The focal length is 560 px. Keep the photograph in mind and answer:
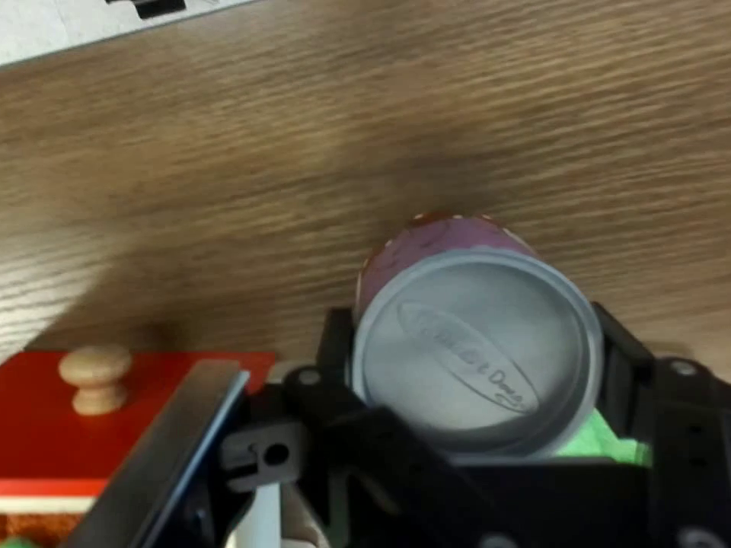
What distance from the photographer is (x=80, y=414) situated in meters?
0.21

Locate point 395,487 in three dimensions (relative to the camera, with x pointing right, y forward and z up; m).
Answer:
(0.004, 0.081, -0.031)

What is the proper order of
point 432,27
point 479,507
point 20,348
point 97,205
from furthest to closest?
point 20,348
point 97,205
point 432,27
point 479,507

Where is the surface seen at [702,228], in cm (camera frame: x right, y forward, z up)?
(14.1, 23.1, 1.9)

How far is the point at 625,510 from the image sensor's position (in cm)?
8.4

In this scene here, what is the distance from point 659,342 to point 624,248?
0.05 meters

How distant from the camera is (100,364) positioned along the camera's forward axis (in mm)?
214

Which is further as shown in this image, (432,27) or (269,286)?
(269,286)

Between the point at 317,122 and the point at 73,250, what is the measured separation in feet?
0.40

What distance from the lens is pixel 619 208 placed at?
0.751 ft

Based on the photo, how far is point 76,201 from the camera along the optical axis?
0.24m

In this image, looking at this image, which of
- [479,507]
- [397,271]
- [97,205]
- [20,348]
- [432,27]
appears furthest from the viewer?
[20,348]

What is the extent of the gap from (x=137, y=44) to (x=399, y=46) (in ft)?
0.33

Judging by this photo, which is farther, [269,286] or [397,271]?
[269,286]

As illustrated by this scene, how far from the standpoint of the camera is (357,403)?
0.11m

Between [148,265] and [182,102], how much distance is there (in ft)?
0.24

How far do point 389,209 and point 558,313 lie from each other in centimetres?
10.6

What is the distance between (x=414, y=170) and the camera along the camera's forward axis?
8.91 inches

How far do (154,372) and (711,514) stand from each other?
0.22 m

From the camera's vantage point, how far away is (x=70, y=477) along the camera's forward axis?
0.17 meters

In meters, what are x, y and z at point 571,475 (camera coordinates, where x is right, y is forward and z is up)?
(0.034, 0.092, -0.033)

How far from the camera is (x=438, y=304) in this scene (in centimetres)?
14.1

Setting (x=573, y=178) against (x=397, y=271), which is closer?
(x=397, y=271)
